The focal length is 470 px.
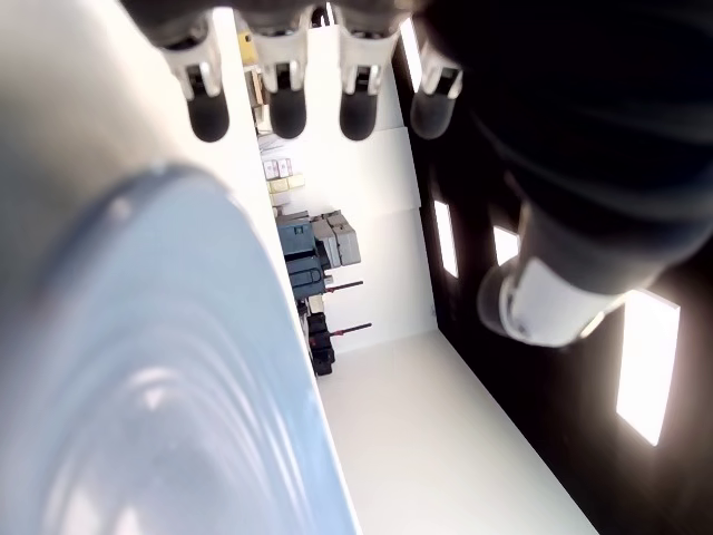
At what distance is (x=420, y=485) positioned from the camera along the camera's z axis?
106.64 inches

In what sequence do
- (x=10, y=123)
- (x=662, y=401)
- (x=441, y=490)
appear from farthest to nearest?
1. (x=441, y=490)
2. (x=662, y=401)
3. (x=10, y=123)

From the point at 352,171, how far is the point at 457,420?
2333mm

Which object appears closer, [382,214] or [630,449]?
[630,449]

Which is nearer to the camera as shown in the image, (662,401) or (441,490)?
(662,401)

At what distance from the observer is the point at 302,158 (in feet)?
13.444

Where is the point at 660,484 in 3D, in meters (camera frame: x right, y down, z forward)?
(1.649, 1.156, 1.798)

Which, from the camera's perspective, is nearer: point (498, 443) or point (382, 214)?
point (498, 443)

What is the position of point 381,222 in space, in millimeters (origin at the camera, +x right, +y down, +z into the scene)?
(251, -432, 4262)

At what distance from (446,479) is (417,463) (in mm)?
257

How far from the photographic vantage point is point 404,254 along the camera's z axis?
4358 mm

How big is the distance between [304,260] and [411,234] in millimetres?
1176

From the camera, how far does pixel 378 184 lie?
13.823 feet

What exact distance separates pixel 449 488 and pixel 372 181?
2.716 m

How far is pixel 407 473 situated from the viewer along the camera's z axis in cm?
283.8

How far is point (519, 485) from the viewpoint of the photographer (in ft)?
8.497

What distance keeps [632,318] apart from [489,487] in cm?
140.2

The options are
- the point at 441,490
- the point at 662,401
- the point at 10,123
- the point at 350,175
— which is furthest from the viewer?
the point at 350,175

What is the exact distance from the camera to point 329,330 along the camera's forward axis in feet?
14.513

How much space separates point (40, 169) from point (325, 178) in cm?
418.9

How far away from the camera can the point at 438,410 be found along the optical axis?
339.6cm

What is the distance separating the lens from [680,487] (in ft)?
5.381

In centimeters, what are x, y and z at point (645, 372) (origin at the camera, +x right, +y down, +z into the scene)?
(147.4, 52.1, 192.8)
